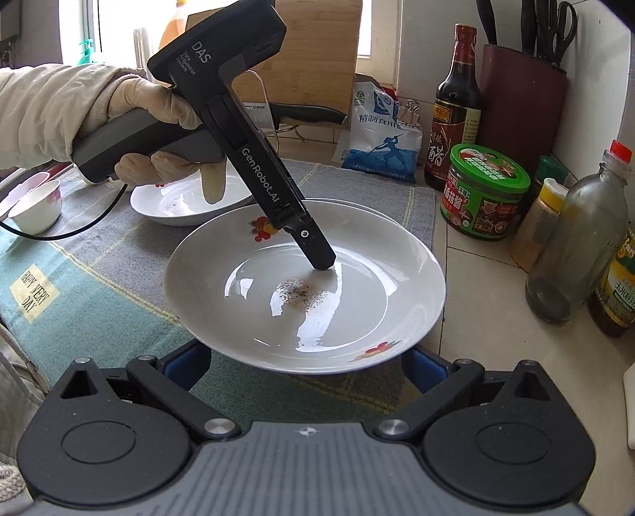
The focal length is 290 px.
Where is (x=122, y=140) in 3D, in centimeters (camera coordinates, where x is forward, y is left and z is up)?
(16.7, 13.3, 9.5)

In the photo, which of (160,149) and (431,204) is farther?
(431,204)

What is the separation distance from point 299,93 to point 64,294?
444 mm

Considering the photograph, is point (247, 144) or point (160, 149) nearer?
point (247, 144)

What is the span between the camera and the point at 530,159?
0.972ft

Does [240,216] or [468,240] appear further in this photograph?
[468,240]

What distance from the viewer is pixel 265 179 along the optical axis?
5.98 inches

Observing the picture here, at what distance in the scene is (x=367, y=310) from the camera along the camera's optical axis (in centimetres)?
15.9

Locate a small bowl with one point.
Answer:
[38,210]

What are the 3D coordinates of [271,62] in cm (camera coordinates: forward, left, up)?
(41.1, 6.2, 35.9)

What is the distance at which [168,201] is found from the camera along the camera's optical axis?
13.84 inches

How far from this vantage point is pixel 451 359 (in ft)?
0.632

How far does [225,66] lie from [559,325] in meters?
0.344

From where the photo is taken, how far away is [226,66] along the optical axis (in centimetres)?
14.0

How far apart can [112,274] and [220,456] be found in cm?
28.4

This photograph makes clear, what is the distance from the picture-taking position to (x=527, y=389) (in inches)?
2.63

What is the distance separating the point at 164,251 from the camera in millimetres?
284

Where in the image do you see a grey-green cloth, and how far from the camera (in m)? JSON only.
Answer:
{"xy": [99, 286], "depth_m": 0.247}
